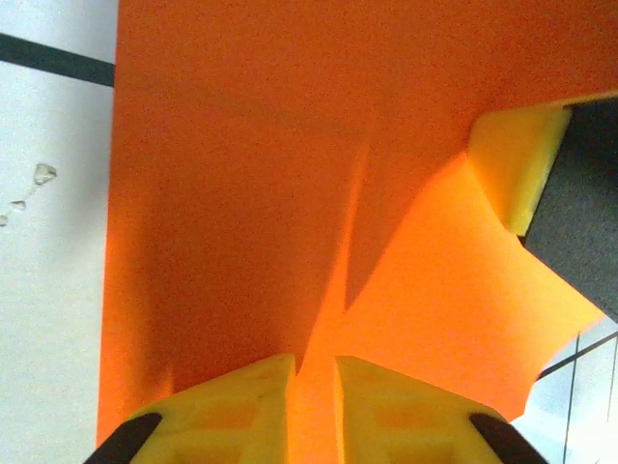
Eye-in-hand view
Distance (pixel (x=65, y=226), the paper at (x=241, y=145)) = 4 centimeters
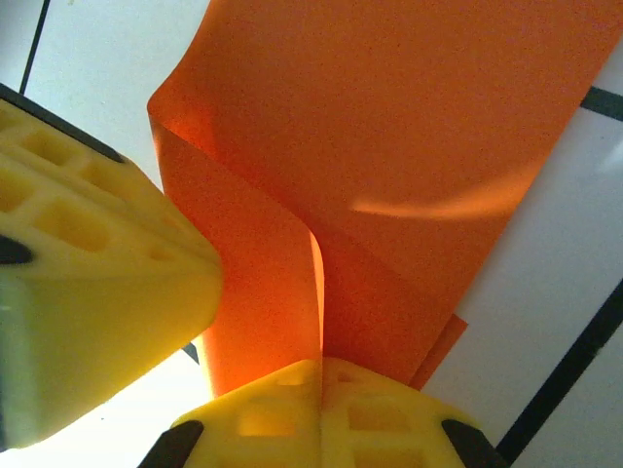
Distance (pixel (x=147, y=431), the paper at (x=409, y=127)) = 12 centimeters
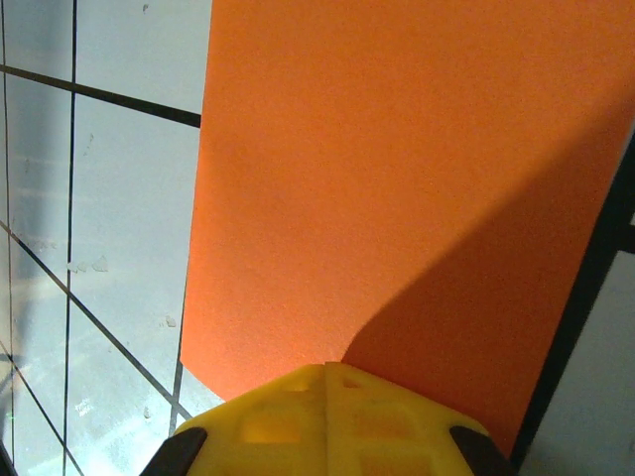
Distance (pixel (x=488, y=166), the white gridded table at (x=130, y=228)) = 13 centimeters
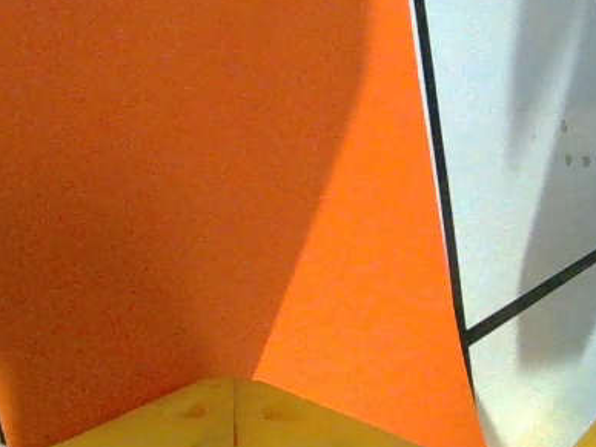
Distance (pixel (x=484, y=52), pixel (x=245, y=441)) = 12 centimeters
